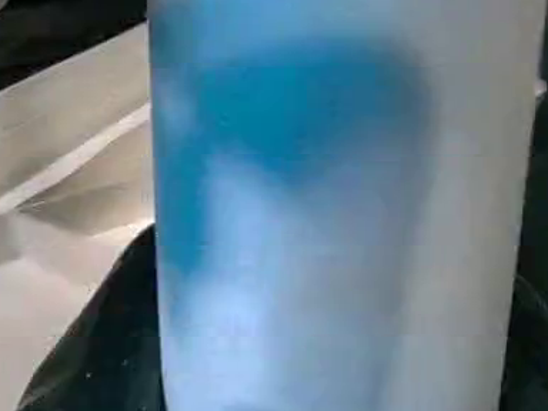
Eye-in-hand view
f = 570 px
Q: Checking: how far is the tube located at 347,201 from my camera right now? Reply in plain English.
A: The tube located at 347,201 has a depth from the camera of 2.2 inches.
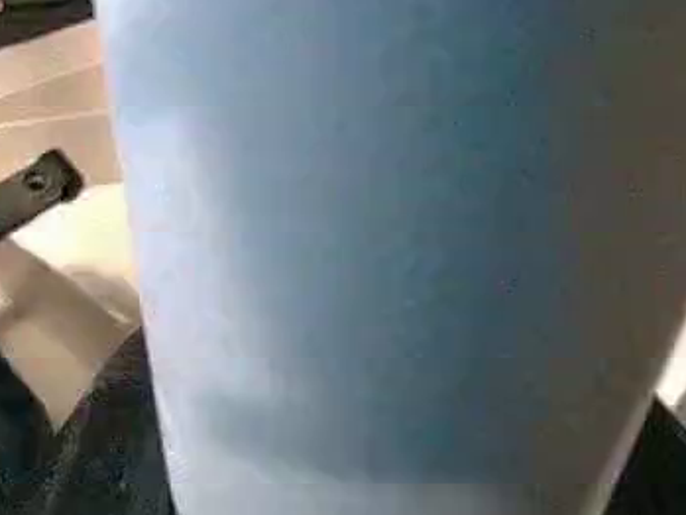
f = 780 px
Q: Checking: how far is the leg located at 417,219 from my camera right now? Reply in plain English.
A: The leg located at 417,219 has a depth from the camera of 1.8 inches.
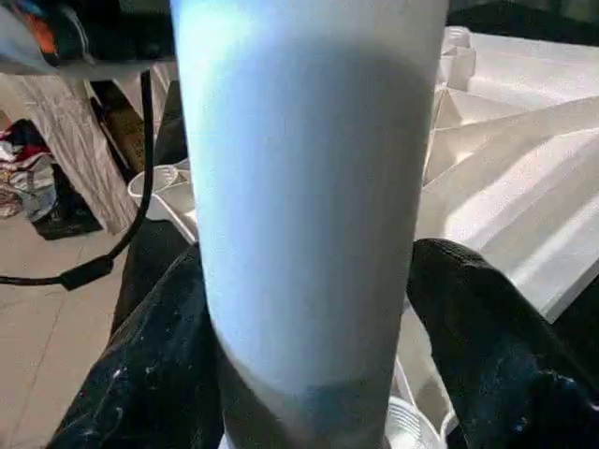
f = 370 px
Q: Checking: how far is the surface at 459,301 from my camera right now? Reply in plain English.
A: The surface at 459,301 has a depth from the camera of 3.0 inches.
